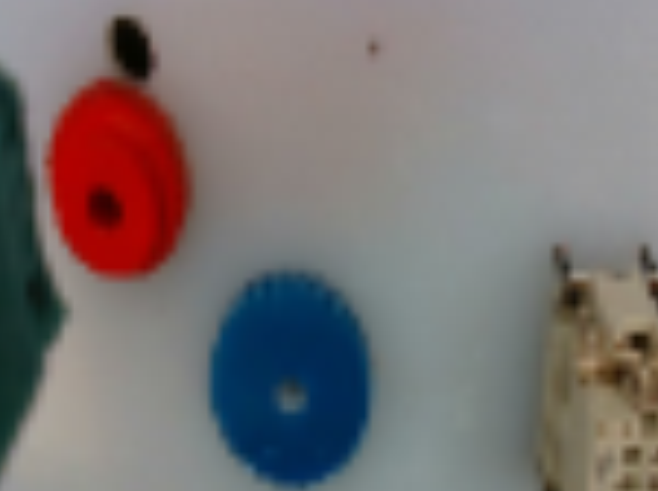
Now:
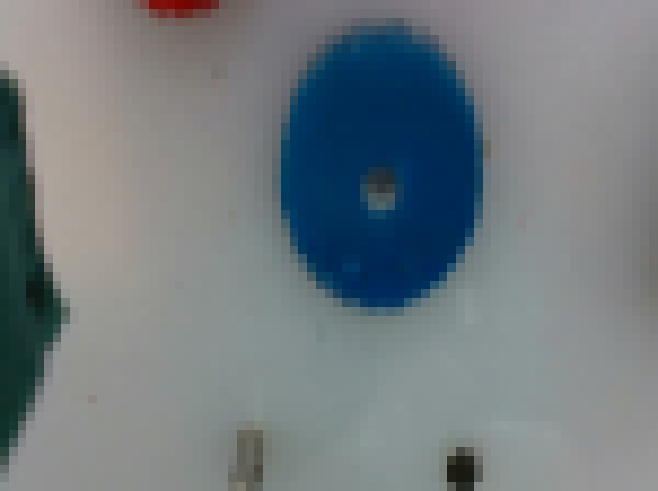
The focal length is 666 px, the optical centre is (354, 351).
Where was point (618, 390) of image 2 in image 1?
out of view
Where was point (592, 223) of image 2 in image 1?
out of view
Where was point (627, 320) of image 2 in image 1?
out of view
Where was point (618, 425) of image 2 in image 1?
out of view
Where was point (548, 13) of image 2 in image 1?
out of view
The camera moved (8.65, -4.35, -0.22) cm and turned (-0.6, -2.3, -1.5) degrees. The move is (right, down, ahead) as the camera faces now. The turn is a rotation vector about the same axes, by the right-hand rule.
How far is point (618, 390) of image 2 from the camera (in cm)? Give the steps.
In image 1: out of view, so can't triangulate
Depth ≈ 26.2 cm
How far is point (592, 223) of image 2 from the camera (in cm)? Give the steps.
In image 1: out of view, so can't triangulate
Depth ≈ 24.4 cm
